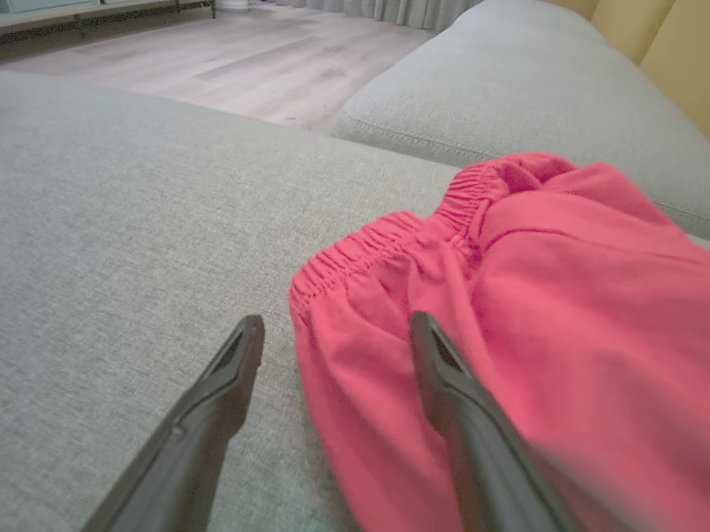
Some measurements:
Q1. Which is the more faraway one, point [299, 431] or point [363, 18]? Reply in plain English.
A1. Ranking point [299, 431] and point [363, 18] by depth, the farther comes out as point [363, 18].

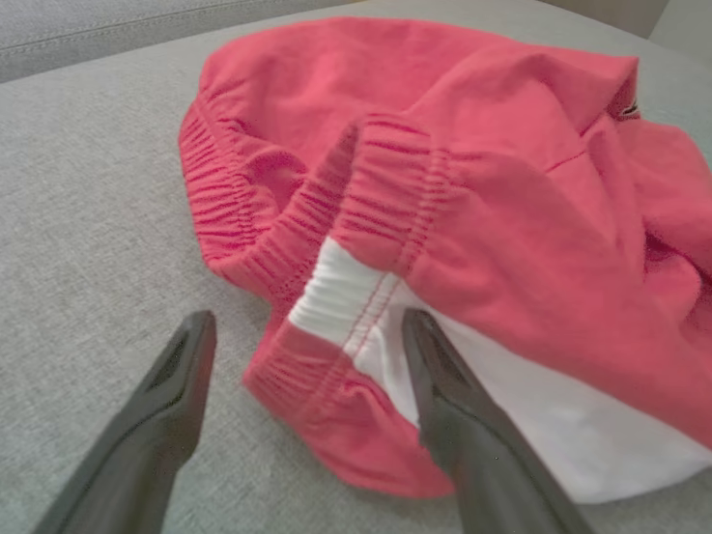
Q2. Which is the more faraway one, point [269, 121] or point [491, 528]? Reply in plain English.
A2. Ranking point [269, 121] and point [491, 528] by depth, the farther comes out as point [269, 121].

